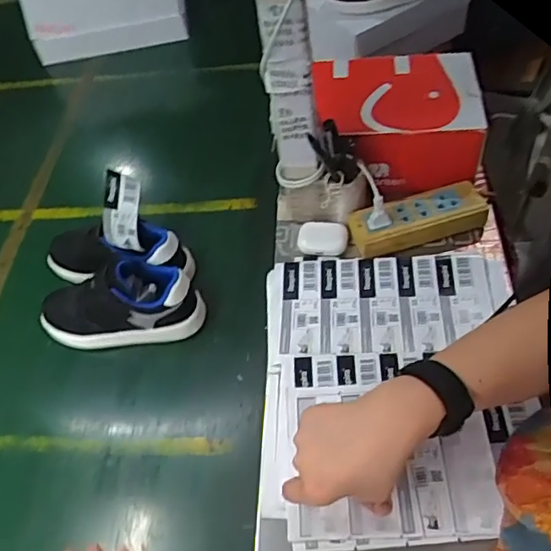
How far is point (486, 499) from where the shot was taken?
0.469m

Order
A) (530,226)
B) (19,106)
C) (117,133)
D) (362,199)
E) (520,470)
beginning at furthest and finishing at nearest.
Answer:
(530,226) > (117,133) > (19,106) > (362,199) > (520,470)

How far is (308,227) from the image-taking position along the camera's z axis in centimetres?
67.8

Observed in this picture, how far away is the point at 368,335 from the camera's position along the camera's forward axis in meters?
0.589

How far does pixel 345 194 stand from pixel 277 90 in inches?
5.95

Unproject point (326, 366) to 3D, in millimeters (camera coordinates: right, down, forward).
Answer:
(52, 92, 561)

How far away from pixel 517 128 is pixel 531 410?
80.9 centimetres

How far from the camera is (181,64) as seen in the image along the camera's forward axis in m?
1.090

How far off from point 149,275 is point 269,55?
0.279 metres

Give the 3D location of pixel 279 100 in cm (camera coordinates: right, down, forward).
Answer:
(0.4, -17.7, 56.6)

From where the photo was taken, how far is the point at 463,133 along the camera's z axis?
2.110 ft

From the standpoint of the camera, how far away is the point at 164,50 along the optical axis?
1.072 metres

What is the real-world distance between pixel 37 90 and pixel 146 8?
25.6 cm

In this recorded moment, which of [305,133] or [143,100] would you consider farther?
[143,100]

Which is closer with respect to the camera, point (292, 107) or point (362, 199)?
point (292, 107)

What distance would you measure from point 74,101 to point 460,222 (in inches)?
31.89

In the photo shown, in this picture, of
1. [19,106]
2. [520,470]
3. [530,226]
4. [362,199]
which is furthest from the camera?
[530,226]

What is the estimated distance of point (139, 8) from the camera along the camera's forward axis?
1.028 meters

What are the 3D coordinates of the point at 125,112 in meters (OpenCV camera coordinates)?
(-0.316, -0.343, 1.173)

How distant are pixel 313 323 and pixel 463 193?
0.240 m

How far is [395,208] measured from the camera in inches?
25.98

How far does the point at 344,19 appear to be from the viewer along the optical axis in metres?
0.810

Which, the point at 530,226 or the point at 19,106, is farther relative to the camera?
the point at 530,226
